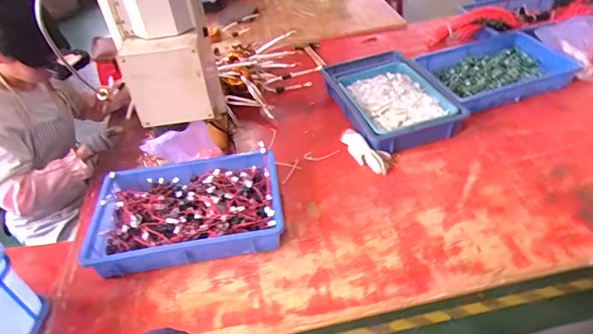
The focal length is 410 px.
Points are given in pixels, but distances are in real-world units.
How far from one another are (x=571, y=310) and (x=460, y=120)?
2.920 feet

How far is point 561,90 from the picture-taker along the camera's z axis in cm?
126.8

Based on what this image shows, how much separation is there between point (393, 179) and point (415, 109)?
24.7 centimetres

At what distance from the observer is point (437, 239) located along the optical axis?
90.1 cm

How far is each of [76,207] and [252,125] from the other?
60.6 cm

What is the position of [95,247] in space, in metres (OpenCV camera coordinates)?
(-0.453, 0.182, 0.913)

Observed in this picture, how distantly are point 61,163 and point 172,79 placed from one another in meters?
0.449

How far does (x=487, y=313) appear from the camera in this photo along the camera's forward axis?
1525 mm

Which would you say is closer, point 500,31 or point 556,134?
point 556,134

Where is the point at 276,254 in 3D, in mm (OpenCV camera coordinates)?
(-45, 195, 909)

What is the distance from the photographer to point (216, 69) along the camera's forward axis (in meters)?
1.369

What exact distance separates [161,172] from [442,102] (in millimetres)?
809

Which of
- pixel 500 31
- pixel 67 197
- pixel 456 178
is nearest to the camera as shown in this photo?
pixel 456 178

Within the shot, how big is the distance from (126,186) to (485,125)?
1011 millimetres

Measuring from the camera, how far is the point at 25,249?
1.019 meters

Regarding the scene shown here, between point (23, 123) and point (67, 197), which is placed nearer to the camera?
point (23, 123)

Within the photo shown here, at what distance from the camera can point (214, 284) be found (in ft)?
2.851

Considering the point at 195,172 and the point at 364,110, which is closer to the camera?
the point at 195,172

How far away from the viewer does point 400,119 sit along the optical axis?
1151 millimetres

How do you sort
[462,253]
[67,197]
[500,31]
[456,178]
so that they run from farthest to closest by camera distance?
[500,31]
[67,197]
[456,178]
[462,253]

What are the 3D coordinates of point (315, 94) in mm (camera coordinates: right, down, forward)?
(63, -244, 1366)

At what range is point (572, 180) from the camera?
1.003 meters

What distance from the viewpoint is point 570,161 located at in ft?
3.441
